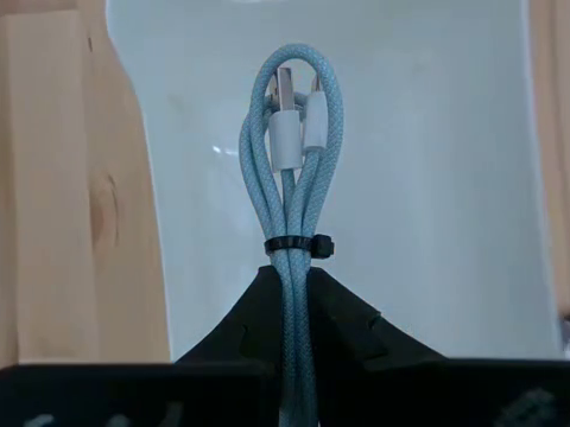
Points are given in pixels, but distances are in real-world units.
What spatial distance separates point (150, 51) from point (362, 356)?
7.71 inches

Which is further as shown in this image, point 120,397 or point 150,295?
point 150,295

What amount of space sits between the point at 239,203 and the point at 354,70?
9.3cm

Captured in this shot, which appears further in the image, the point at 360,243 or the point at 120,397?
the point at 360,243

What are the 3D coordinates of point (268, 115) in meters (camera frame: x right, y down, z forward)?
(-0.005, -0.027, 0.108)

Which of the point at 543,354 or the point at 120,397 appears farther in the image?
the point at 543,354

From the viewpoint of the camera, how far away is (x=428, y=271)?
0.681ft

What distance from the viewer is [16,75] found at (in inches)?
7.70

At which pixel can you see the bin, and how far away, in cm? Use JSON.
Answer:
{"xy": [426, 178], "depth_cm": 20.8}

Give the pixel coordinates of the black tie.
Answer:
(297, 247)

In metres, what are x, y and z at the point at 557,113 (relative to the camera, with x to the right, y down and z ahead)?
(0.144, -0.053, 0.213)

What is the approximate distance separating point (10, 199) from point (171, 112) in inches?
3.91

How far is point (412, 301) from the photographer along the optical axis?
207 mm

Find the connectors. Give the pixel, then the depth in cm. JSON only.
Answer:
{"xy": [295, 113], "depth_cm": 10.5}

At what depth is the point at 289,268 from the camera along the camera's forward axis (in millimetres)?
96

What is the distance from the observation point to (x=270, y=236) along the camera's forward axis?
102mm

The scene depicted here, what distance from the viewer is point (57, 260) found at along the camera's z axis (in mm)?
197

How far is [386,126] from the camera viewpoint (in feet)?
0.68

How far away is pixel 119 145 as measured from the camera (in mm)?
199

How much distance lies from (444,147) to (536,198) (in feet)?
0.18
